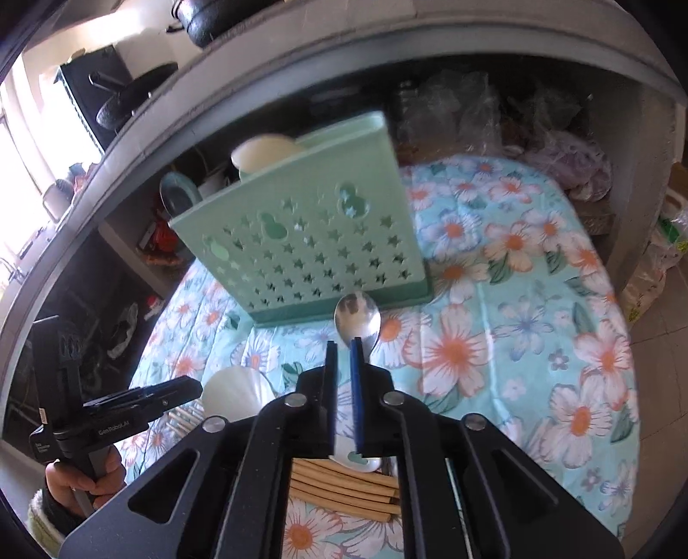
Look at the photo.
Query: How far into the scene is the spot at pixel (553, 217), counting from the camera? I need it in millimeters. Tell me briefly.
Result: That's 217 mm.
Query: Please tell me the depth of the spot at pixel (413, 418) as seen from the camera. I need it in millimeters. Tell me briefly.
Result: About 69 mm.
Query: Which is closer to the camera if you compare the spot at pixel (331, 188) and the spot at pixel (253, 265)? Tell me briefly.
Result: The spot at pixel (331, 188) is in front.
